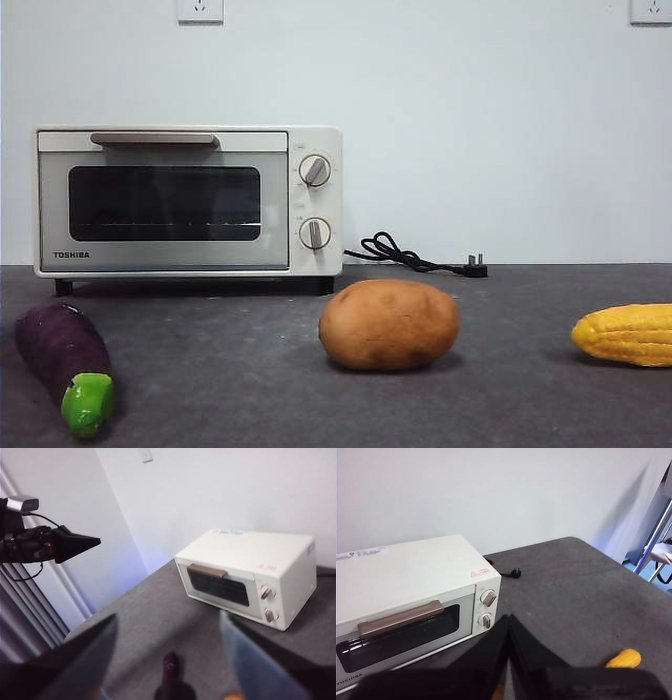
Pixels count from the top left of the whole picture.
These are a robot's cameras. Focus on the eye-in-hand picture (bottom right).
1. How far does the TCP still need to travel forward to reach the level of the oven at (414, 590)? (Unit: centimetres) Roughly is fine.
30 centimetres
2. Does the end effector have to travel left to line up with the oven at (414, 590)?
Yes
